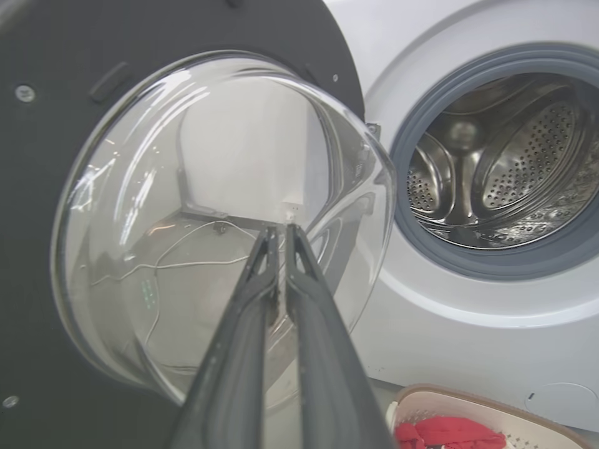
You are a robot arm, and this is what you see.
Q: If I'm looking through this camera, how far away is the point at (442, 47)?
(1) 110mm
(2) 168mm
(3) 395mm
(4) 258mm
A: (3)
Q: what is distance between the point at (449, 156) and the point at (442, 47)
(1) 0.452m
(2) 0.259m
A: (1)
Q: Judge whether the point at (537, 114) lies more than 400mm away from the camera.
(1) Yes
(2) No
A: (1)
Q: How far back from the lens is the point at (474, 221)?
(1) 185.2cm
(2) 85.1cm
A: (2)
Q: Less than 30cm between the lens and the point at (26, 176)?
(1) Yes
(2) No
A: (1)
